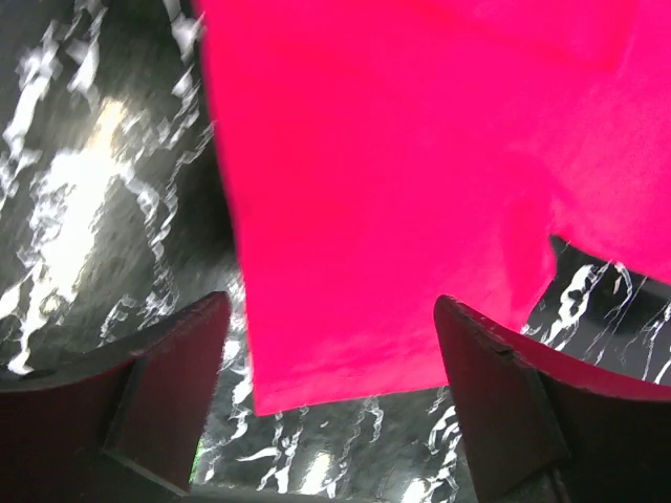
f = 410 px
- gripper lateral delta to the cloth at (x=409, y=144): Right by 38 millimeters.
- end effector to the cloth at (x=409, y=144) axial: 97 millimeters.
